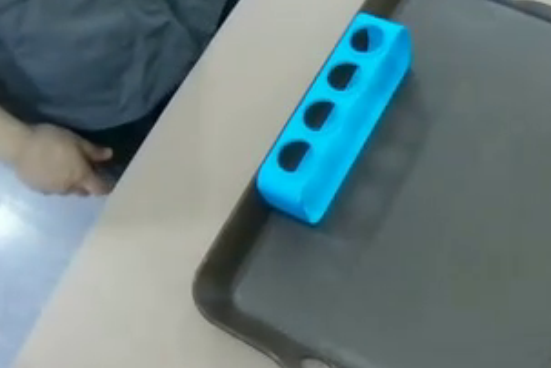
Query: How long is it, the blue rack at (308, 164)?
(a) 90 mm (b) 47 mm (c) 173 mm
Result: c
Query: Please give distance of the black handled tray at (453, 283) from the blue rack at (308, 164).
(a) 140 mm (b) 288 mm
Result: a
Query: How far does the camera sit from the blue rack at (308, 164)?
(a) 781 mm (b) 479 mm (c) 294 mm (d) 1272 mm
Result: b
